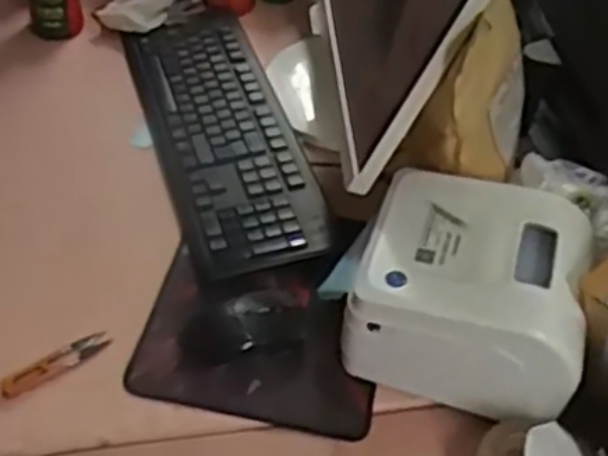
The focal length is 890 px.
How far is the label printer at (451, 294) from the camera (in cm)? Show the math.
Edges: (473, 177), (474, 414)
True span ~ 20.9 cm
Span in pixels = sqrt((474 - 473)**2 + (414 - 177)**2) = 237 px
Distance = focal length * true span / span in pixels = 890 * 20.9 / 237 = 78.5 cm
